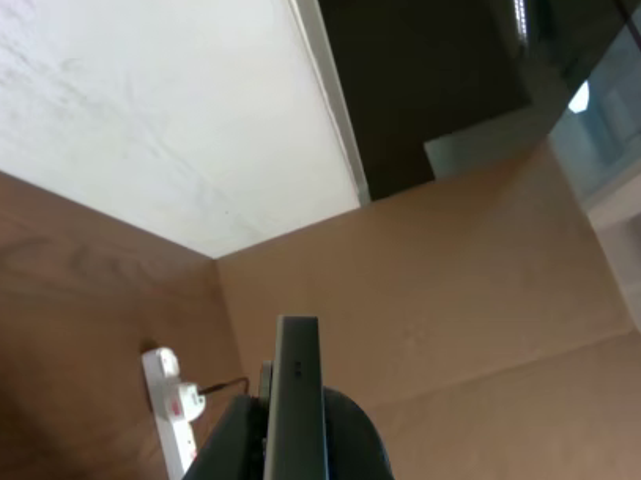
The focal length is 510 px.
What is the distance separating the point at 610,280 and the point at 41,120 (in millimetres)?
979

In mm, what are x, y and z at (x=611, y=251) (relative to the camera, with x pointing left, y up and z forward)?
(-1755, -67, 3176)

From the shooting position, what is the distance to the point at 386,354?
3.452 feet

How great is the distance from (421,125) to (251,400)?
0.902 meters

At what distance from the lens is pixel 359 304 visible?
1083 mm

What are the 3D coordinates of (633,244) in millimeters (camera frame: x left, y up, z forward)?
(-1866, -28, 3143)

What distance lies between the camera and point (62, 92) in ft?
1.483

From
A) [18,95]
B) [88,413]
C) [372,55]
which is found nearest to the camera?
[18,95]

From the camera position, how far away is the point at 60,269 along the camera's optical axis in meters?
0.591

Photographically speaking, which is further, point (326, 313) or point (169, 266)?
point (326, 313)

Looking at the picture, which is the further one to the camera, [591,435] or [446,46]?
[591,435]

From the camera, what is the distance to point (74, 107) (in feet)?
1.573

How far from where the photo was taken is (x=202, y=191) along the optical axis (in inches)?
30.33

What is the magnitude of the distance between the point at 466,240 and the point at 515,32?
0.436m

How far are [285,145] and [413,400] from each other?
1.951 ft

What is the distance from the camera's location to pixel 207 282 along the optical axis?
3.562 ft

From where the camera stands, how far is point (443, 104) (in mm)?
892

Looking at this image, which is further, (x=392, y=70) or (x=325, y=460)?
(x=392, y=70)

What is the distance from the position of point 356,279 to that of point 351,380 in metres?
0.208

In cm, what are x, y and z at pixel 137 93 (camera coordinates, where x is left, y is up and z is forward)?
(17.9, 14.3, 49.0)

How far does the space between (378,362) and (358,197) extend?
1.123 ft

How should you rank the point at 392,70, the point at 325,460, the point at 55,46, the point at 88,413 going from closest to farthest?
the point at 325,460 < the point at 55,46 < the point at 88,413 < the point at 392,70

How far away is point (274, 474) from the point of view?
0.067 m
